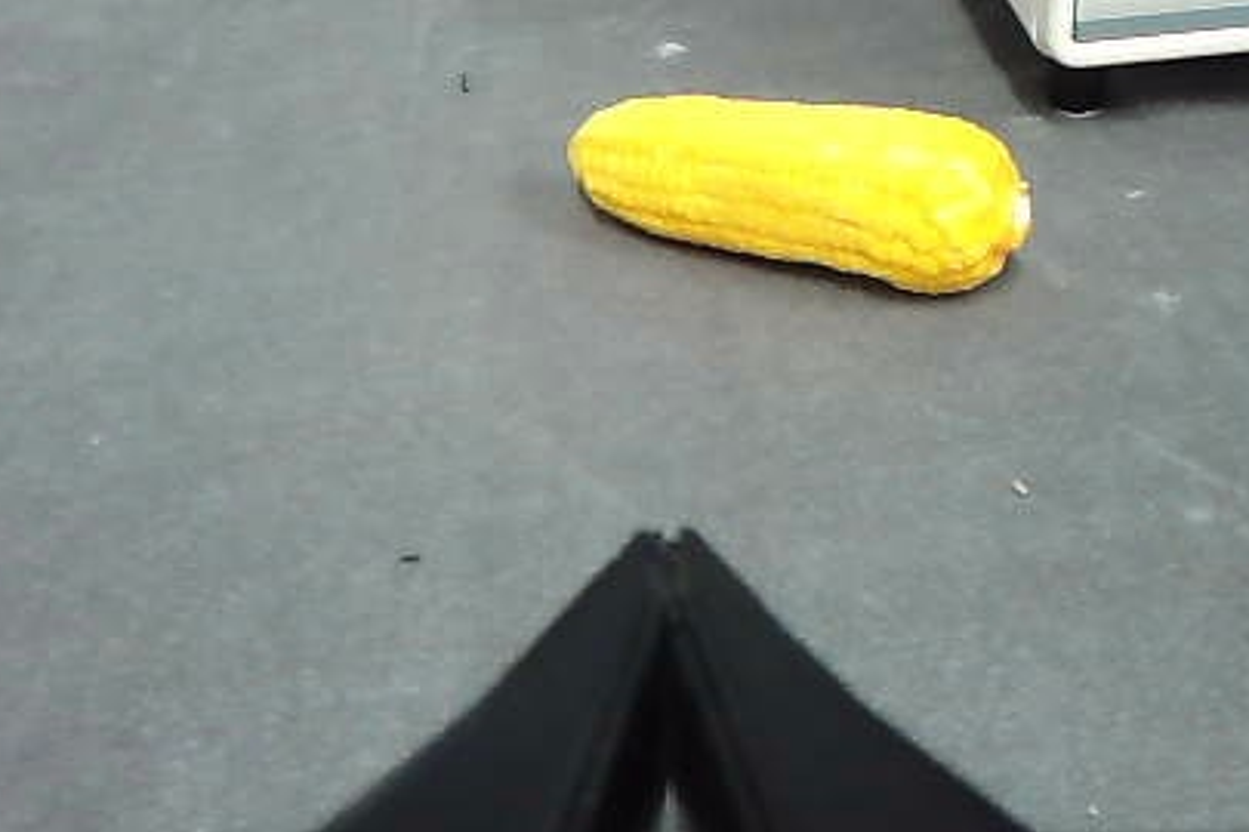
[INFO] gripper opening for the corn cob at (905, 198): 4.1cm
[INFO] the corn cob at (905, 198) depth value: 34.4cm
